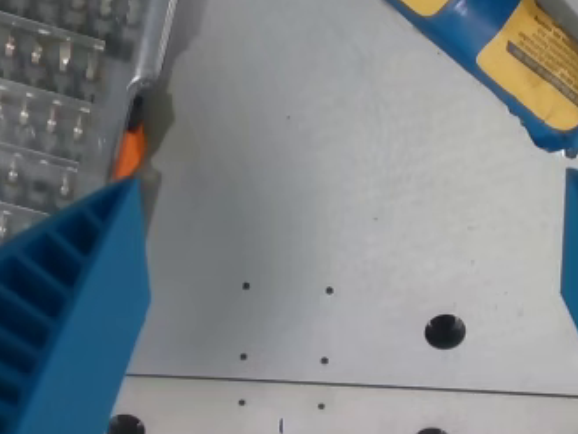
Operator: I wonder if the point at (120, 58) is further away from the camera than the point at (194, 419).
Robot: no
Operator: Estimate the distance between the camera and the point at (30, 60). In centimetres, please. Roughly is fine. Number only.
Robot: 40
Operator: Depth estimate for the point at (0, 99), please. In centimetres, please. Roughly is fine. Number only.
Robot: 41
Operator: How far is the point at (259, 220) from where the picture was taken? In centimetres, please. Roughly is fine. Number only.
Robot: 45
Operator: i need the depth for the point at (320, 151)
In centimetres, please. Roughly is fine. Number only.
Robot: 43
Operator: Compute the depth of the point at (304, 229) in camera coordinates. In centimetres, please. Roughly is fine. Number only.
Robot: 45
